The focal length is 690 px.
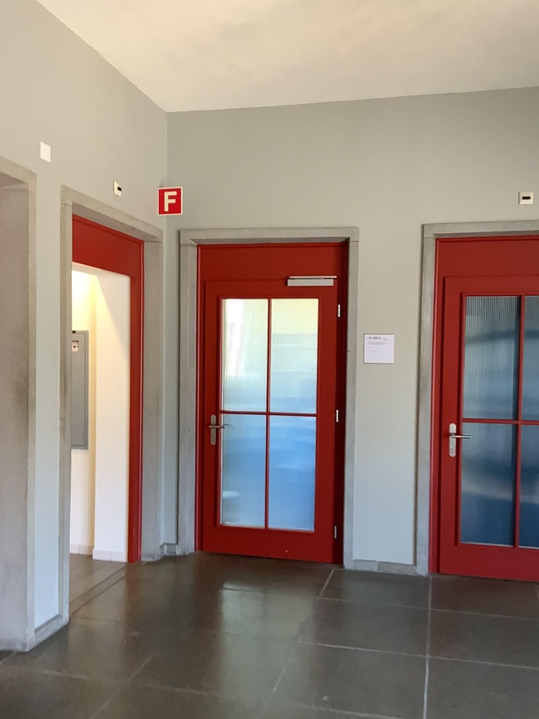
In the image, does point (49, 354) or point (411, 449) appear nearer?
point (49, 354)

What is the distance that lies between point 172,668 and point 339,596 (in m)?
1.40

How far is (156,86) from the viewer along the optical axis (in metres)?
4.77

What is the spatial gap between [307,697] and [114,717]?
85 cm

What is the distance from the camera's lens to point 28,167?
3.56 m

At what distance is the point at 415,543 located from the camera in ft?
16.1

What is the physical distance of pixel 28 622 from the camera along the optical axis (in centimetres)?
363

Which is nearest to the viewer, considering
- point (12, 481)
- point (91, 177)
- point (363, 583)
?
point (12, 481)

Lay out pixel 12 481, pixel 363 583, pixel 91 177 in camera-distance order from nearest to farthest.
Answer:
pixel 12 481 → pixel 91 177 → pixel 363 583

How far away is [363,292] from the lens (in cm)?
500

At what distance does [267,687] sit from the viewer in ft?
10.5

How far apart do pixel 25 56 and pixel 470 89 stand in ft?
9.36

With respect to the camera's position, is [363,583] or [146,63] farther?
[363,583]

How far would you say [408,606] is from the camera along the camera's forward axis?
4.26 meters

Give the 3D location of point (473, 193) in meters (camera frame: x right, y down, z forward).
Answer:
(1.43, -1.16, 4.85)

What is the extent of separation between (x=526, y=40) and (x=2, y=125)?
9.24 ft

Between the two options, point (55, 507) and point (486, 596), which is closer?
point (55, 507)

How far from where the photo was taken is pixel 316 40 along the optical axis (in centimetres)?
393

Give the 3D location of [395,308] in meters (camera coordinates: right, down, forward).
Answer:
(0.90, -0.36, 4.95)

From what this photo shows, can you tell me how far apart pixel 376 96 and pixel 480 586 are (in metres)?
3.47

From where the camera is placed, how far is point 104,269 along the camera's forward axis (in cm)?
463

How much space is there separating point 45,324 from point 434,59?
2.75 meters

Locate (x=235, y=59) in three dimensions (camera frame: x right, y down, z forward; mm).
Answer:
(-207, -1814, 4238)
